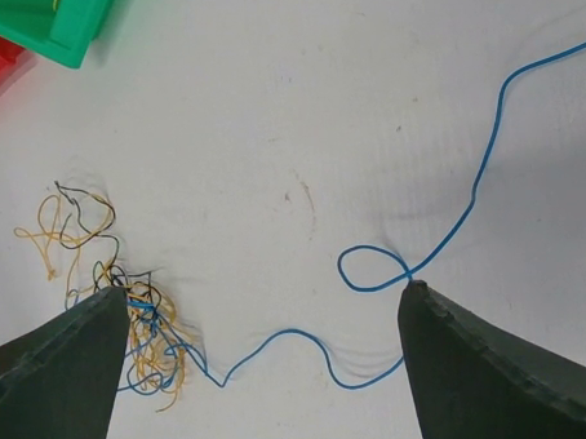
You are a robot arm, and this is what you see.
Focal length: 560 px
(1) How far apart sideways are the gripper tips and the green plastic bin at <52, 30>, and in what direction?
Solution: Should be 161 mm left.
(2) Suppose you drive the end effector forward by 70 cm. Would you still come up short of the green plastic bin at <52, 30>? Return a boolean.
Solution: false
